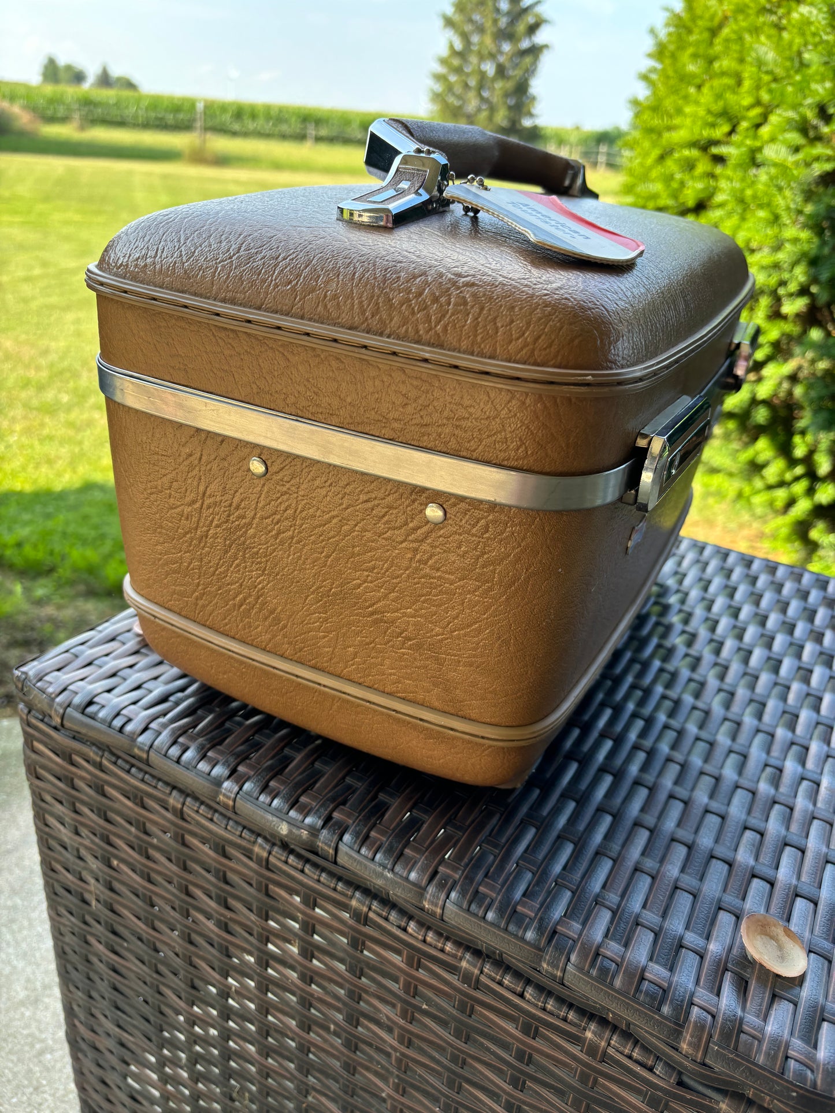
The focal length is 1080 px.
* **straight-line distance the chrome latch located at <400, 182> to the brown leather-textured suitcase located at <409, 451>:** 16.4 centimetres
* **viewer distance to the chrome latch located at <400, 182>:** 53.8 centimetres
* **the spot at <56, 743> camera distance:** 59.2 centimetres
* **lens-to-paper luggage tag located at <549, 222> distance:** 50.1 centimetres
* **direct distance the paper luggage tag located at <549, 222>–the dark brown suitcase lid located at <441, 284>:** 9.1 centimetres
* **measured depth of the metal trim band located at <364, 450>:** 46.6 centimetres
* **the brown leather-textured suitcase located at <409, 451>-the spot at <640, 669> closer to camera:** the brown leather-textured suitcase located at <409, 451>
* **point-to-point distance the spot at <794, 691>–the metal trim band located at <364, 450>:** 33.8 centimetres
